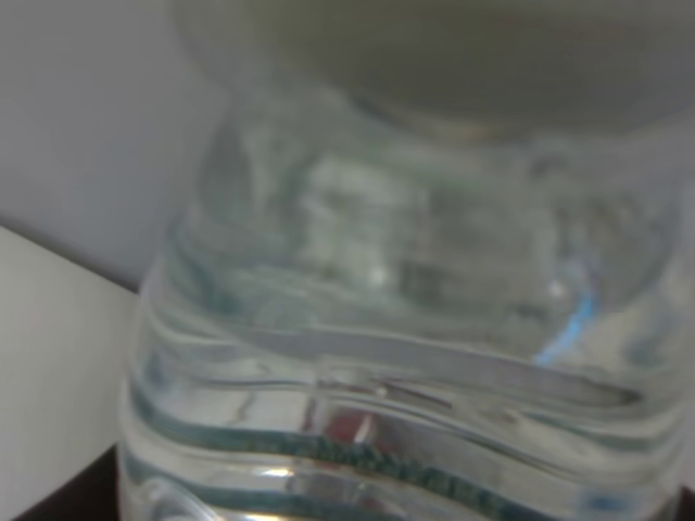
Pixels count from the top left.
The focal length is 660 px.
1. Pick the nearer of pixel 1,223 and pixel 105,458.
Pixel 105,458.
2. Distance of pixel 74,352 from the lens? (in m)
0.388 meters.
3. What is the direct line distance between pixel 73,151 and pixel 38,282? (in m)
0.098 meters.
